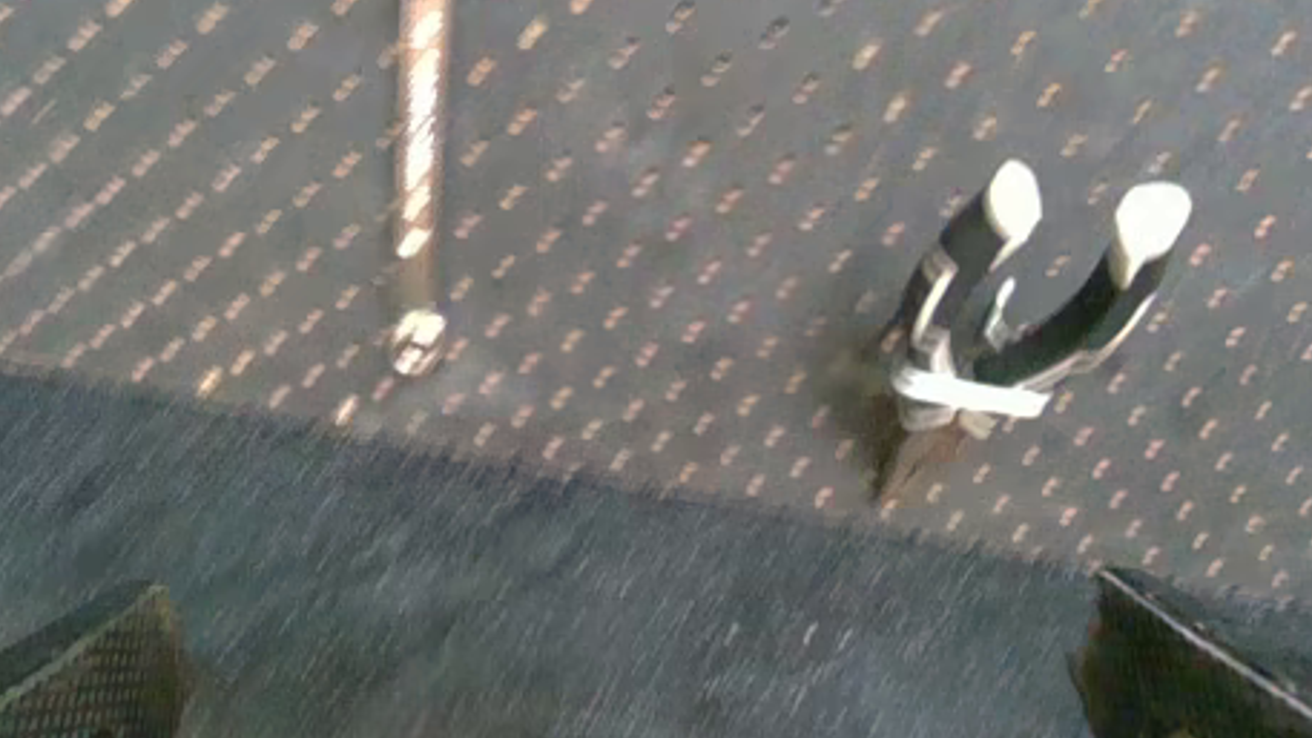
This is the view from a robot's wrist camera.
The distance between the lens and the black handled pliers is 0.280 meters.
